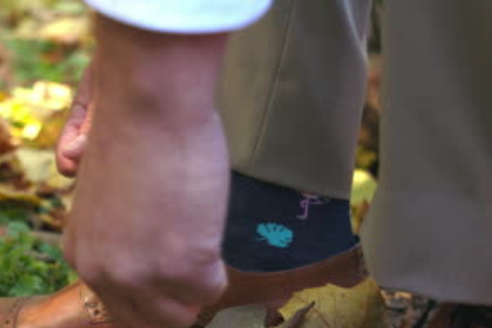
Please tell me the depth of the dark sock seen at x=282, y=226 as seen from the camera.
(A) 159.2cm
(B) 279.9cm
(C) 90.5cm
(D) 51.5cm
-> C
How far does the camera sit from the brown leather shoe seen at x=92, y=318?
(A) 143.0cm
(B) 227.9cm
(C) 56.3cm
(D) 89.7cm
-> D
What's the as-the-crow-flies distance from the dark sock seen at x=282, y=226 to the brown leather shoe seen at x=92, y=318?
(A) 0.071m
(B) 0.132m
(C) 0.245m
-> B
